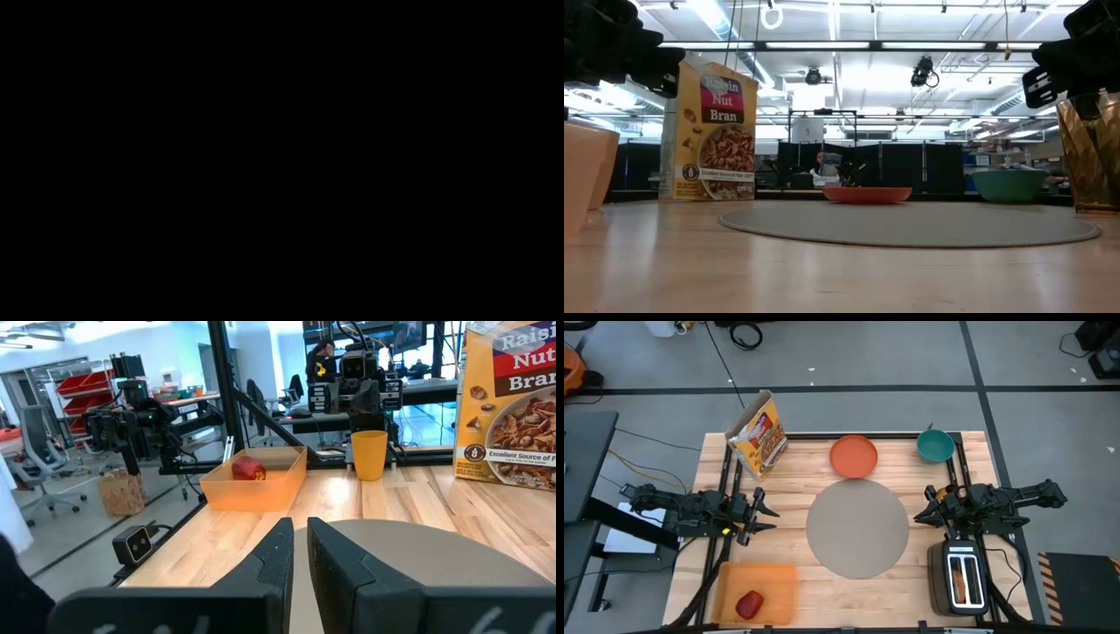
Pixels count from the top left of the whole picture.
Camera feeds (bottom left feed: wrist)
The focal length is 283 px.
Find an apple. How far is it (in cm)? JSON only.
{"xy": [250, 468], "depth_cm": 66.2}
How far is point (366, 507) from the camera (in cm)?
52.7
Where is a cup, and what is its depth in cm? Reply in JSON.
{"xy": [370, 453], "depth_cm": 62.0}
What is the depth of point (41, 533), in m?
2.64
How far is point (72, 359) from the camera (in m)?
4.32
